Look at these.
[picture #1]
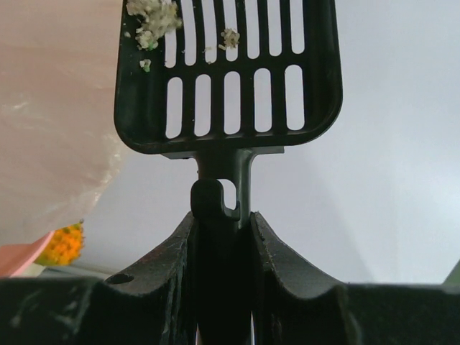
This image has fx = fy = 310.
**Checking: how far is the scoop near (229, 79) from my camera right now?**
15 cm.

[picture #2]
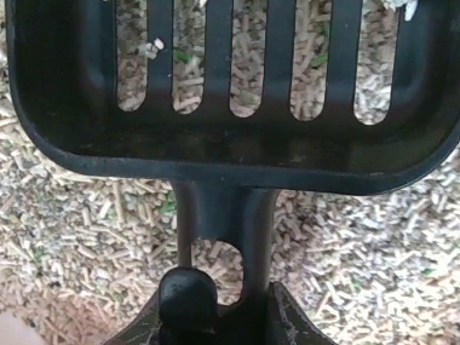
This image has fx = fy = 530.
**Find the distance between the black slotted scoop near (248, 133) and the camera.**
13 cm.

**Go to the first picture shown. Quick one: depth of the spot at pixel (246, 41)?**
16 cm.

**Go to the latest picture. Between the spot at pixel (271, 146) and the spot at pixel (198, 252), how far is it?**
3 cm.

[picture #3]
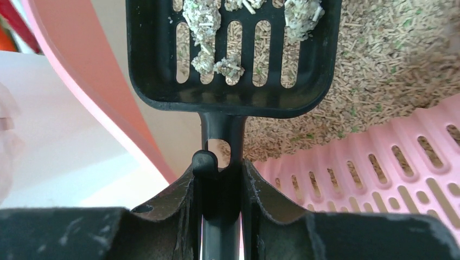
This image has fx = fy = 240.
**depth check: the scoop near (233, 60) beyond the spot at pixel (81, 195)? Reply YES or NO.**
NO.

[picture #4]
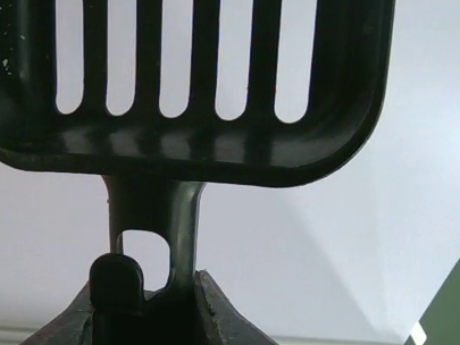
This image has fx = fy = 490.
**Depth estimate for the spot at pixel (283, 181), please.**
11 cm.

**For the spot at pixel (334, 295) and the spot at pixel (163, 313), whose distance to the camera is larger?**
The spot at pixel (334, 295).

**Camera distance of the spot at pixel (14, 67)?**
13 cm.

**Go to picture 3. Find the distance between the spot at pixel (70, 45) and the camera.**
17 cm.

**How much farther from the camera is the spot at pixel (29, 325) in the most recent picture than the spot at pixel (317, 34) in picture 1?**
62 cm.

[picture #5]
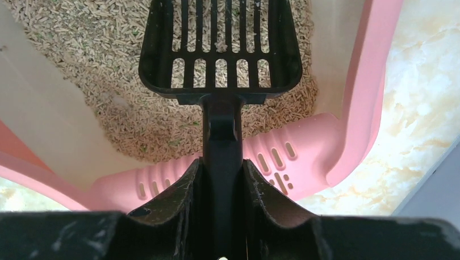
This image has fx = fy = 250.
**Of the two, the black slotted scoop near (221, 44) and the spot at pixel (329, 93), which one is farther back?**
The spot at pixel (329, 93).

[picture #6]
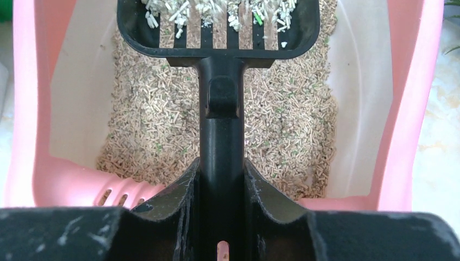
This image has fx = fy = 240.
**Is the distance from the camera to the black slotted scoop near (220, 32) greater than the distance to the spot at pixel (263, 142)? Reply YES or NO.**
NO.

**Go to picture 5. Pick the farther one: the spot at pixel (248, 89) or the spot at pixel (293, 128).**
The spot at pixel (293, 128).

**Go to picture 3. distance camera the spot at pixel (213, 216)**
12 cm.

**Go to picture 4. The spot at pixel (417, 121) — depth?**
74 cm.

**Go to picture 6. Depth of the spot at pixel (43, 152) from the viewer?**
14 cm.

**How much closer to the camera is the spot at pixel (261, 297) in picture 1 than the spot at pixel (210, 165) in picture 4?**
2 cm.

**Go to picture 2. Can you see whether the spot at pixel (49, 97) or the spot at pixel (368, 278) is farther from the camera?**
The spot at pixel (368, 278).

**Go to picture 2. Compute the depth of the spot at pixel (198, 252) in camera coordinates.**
12 cm.

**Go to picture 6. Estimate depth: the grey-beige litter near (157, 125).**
24 cm.

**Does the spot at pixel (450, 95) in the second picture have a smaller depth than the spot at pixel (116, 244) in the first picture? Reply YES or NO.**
YES.

